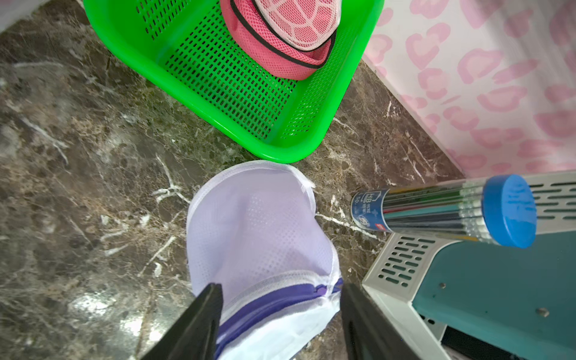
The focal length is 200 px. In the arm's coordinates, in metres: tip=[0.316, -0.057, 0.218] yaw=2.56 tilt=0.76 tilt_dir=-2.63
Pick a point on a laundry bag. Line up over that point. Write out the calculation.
Laundry bag: at (289, 63)
Going straight down, the gripper lands at: (221, 245)
Gap right in the picture ≈ 0.085 m
Gap up in the picture ≈ 0.263 m
Picture right, in the arm's axes = (cos(yaw), sin(yaw)) = (cos(2.56), sin(2.56)) = (-0.836, 0.549)
Picture up, in the arm's axes = (-sin(yaw), cos(yaw)) = (-0.549, -0.836)
Move = gap right × picture right + gap up × picture up = 0.085 × (-0.836, 0.549) + 0.263 × (-0.549, -0.836) = (-0.215, -0.173) m
Goal = tip + move = (0.316, -0.057) + (-0.215, -0.173) = (0.101, -0.230) m
Length of the move = √((-0.215)² + (-0.173)²) = 0.276 m
Already lined up (within 0.02 m)? 0.276 ≥ 0.02, so no
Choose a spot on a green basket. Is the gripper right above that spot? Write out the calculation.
Green basket: at (171, 39)
Going straight down, the gripper lands at: (221, 245)
Gap right in the picture ≈ -0.084 m
Gap up in the picture ≈ 0.266 m
Picture right, in the arm's axes = (cos(yaw), sin(yaw)) = (cos(2.56), sin(2.56)) = (-0.836, 0.549)
Picture up, in the arm's axes = (-sin(yaw), cos(yaw)) = (-0.549, -0.836)
Move = gap right × picture right + gap up × picture up = -0.084 × (-0.836, 0.549) + 0.266 × (-0.549, -0.836) = (-0.076, -0.268) m
Goal = tip + move = (0.316, -0.057) + (-0.076, -0.268) = (0.240, -0.325) m
Length of the move = √((-0.076)² + (-0.268)²) = 0.279 m
Lined up (within 0.02 m)? 0.279 ≥ 0.02, so no
